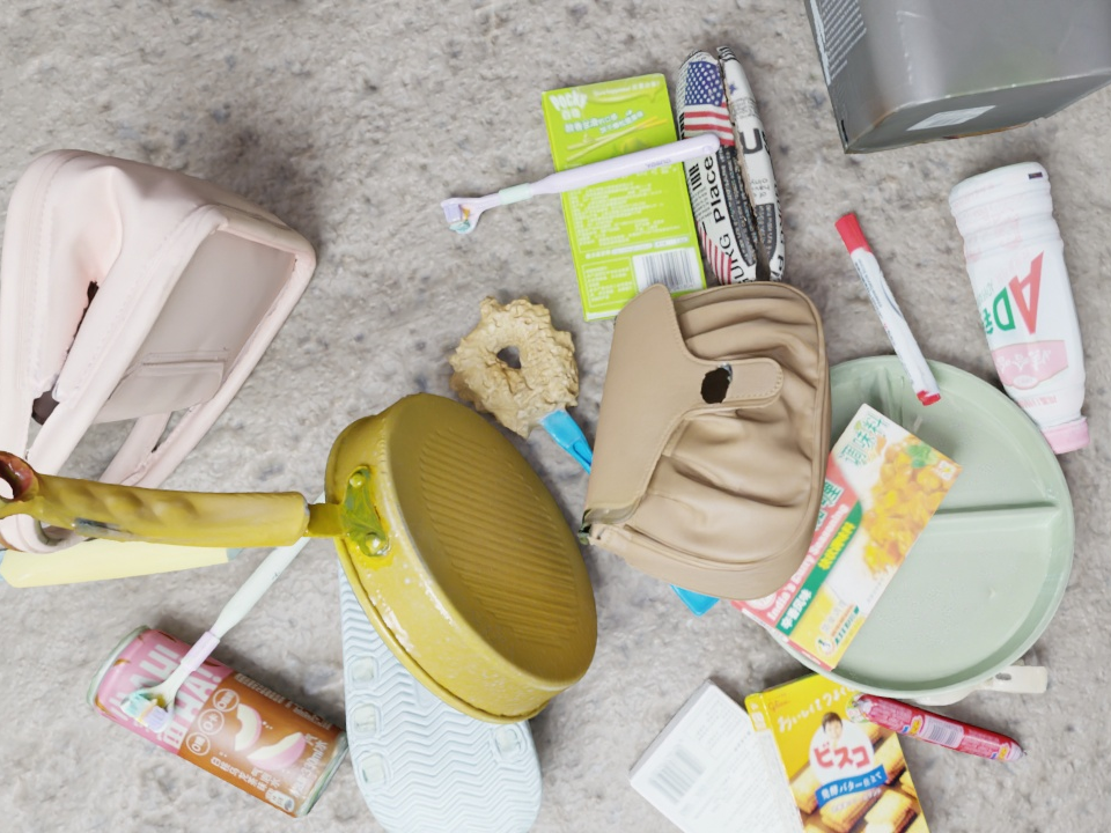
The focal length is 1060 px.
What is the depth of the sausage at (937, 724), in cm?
70.7
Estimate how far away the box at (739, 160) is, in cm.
71.1
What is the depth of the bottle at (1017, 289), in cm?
73.4
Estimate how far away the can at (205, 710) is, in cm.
65.3
